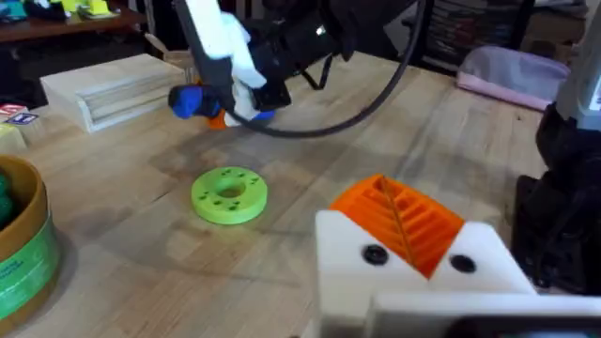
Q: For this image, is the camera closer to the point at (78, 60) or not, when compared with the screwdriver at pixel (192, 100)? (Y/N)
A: N
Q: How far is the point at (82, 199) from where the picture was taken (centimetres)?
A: 39.9 centimetres
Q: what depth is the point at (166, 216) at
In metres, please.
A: 0.389 metres
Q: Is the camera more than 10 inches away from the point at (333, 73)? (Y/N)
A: Y
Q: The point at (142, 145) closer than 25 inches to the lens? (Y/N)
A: Y
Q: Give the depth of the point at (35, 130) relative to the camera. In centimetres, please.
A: 47.8 centimetres
